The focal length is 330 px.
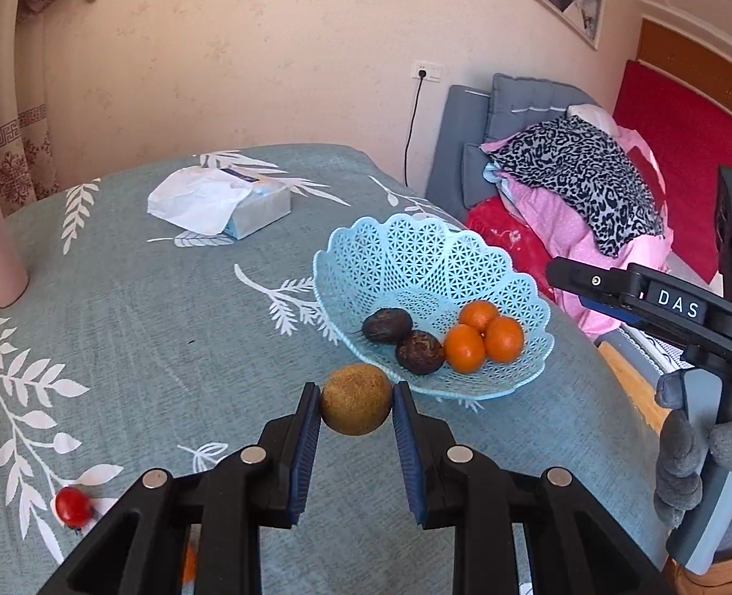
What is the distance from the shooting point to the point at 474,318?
0.286 metres

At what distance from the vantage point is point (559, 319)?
0.341m

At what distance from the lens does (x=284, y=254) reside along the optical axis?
35.4cm

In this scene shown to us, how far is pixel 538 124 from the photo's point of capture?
54.17 inches

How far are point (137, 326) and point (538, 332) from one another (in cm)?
36.4

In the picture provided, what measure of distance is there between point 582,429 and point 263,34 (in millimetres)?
1313

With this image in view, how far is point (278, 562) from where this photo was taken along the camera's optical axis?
144 millimetres

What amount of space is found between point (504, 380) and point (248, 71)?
1201 mm

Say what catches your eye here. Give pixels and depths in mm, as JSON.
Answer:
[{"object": "round brown fruit", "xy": [357, 398], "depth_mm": 107}, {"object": "tissue box", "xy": [244, 204], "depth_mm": 341}, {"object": "blue basket", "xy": [416, 269], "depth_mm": 355}]

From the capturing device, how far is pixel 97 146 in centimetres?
75.0

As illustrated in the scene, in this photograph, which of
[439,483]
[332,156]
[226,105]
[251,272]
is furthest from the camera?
[226,105]

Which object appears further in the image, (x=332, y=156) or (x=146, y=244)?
(x=332, y=156)

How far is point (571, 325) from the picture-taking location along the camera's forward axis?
0.335 metres

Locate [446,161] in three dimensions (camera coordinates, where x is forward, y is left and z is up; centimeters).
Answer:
(156.2, -41.0, 69.4)

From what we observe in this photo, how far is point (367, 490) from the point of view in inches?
7.53

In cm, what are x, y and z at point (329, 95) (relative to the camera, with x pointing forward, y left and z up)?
(113.2, 14.0, 80.1)

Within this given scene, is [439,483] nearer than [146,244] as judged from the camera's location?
Yes

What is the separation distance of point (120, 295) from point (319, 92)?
115.6 centimetres
